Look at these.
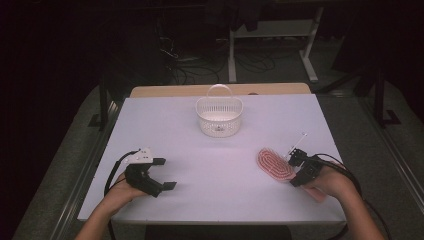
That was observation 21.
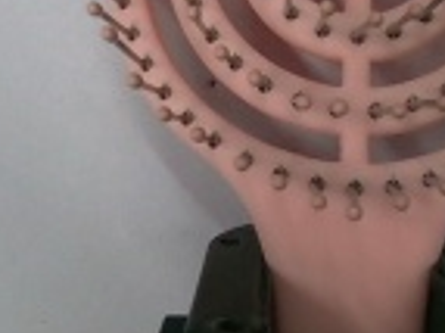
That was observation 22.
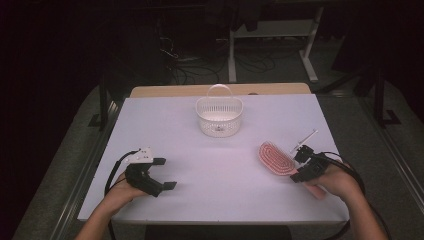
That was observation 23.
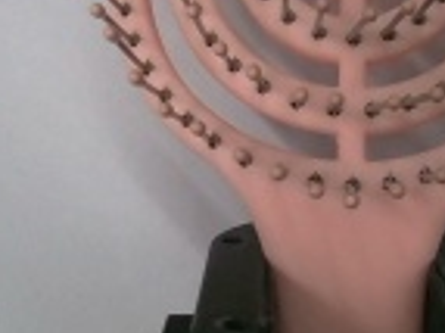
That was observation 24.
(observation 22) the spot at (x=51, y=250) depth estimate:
4.3 inches
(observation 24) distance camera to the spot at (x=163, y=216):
4.9 inches
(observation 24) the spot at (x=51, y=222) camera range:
5.0 inches
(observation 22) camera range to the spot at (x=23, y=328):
4.3 inches
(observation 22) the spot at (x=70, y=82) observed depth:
4.3 inches
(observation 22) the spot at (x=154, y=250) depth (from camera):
4.2 inches
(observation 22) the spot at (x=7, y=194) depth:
4.3 inches
